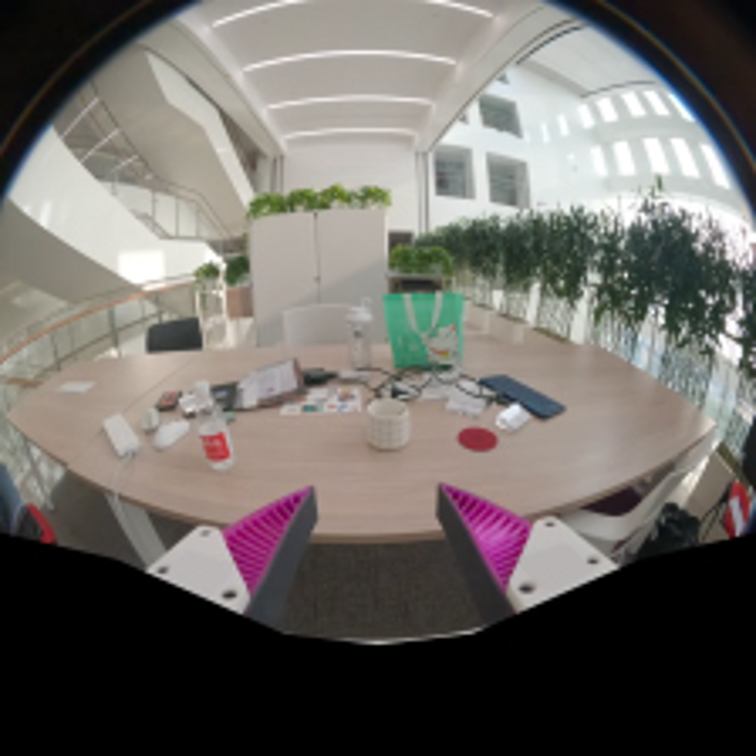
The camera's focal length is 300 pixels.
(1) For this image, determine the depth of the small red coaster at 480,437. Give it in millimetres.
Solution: About 599 mm.
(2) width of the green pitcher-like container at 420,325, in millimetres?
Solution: About 225 mm.
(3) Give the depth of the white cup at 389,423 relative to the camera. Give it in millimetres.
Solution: About 554 mm.
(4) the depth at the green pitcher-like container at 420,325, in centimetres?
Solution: About 91.2 cm.
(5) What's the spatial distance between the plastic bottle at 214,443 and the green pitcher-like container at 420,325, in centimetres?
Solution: About 67.8 cm.
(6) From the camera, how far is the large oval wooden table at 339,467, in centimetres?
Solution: About 52.4 cm.
